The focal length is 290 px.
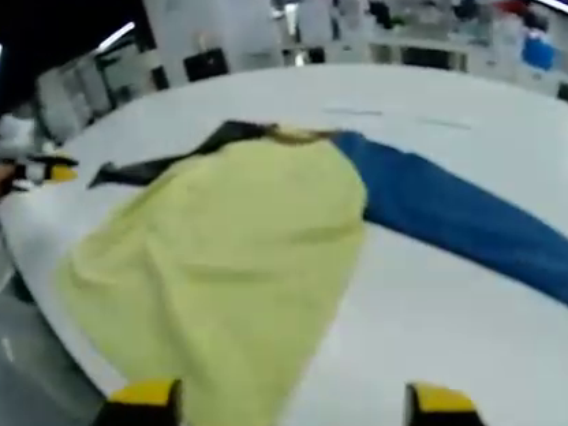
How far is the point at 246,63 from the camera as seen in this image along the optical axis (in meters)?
2.693

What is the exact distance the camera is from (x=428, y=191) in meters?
0.289

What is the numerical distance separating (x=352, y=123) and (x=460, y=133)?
19.1cm

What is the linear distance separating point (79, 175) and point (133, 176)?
1.006ft

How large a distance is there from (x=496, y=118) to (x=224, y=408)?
0.656m

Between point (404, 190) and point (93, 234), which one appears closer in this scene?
point (404, 190)

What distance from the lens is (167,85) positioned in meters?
3.017

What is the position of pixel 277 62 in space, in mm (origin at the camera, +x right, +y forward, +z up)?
(-73, 2951, 1734)

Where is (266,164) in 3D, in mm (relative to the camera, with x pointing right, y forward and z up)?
(-23, 393, 67)

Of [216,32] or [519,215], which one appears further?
[216,32]

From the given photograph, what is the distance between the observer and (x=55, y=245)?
37.1cm

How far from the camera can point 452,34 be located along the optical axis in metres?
2.697

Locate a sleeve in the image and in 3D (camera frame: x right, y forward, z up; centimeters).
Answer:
(493, 230), at (20.5, 22.6, -1.0)

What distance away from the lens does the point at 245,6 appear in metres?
2.475

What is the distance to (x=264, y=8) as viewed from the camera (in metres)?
2.720

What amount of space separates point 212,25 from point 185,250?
9.332 feet

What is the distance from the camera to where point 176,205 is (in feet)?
1.164

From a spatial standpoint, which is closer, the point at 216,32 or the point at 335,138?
the point at 335,138
